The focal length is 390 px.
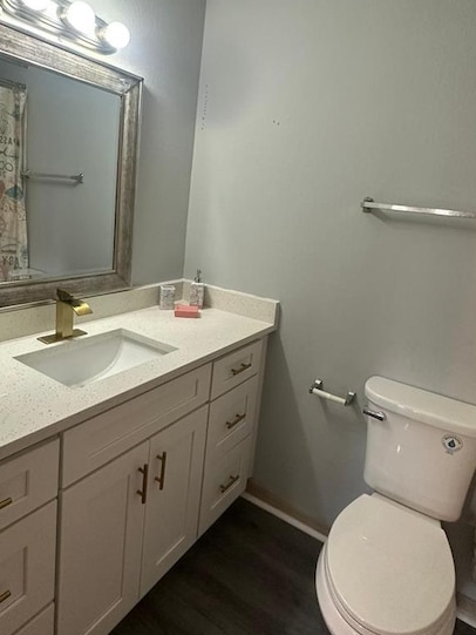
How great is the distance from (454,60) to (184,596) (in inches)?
82.6

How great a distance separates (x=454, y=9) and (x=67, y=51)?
4.30ft

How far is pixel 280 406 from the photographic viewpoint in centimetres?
186

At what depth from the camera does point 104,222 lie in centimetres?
155

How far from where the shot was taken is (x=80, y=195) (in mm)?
1438

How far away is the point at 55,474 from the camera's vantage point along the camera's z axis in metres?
0.97

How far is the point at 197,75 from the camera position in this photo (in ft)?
5.63

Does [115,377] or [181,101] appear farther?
[181,101]

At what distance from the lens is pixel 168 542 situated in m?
1.47

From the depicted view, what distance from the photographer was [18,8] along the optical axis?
103 cm

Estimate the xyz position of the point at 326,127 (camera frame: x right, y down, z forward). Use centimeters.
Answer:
(36, -77, 149)

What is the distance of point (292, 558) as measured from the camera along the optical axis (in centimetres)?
177

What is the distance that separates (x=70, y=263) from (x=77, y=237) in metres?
0.10

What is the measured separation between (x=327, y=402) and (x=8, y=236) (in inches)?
54.2

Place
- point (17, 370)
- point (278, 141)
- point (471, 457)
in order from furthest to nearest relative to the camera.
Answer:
point (278, 141) > point (471, 457) > point (17, 370)

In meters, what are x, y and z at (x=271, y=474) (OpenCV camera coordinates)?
(0.16, 0.71, 1.96)

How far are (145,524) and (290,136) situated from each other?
59.4 inches

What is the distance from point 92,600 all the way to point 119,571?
0.09m

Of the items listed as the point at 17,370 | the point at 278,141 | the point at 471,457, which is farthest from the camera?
the point at 278,141

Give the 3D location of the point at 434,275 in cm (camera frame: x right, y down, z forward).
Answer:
(70, -16, 140)

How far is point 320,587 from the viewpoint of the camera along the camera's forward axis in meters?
1.20

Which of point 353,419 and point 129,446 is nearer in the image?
point 129,446

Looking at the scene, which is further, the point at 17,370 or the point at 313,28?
the point at 313,28
